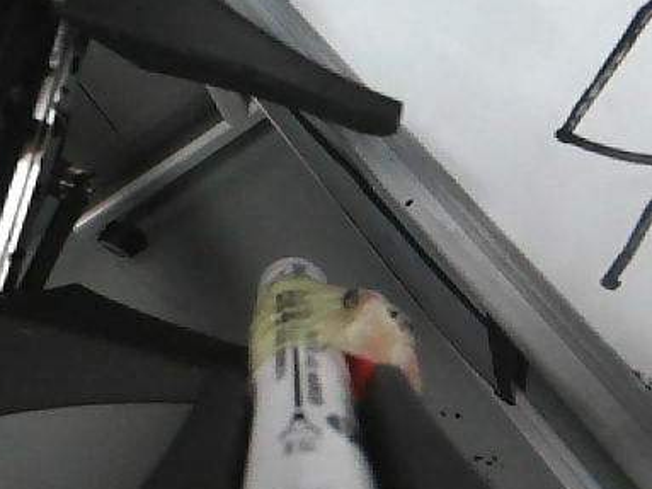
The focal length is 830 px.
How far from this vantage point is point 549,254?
0.226m

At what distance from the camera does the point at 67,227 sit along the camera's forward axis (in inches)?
7.82

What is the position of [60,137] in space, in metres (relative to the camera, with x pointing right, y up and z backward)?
(-0.059, 0.024, -0.183)

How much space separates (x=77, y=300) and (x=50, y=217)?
38mm

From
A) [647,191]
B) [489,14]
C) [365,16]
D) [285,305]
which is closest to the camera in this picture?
[285,305]

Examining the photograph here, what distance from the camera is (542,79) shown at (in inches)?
8.63

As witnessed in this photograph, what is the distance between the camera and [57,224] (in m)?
0.194

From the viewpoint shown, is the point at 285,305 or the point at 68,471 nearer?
the point at 285,305

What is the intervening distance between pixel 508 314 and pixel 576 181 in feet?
0.137

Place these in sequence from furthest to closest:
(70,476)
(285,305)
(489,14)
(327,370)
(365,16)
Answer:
(70,476)
(365,16)
(489,14)
(285,305)
(327,370)

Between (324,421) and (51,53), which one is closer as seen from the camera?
(324,421)

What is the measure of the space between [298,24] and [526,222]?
108mm

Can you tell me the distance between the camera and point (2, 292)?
0.171 meters

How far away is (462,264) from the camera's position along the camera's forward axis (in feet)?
0.796

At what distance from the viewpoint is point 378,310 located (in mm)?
126

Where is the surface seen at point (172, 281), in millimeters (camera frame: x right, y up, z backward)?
(-239, -58, -1295)

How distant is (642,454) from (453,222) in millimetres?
79

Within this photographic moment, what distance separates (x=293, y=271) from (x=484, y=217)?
108mm

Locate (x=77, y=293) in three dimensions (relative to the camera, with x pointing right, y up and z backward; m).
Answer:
(-0.052, -0.010, -0.175)

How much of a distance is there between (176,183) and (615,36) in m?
1.170

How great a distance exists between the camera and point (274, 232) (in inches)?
49.47

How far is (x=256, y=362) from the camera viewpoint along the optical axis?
4.54 inches

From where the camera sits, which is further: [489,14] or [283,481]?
[489,14]
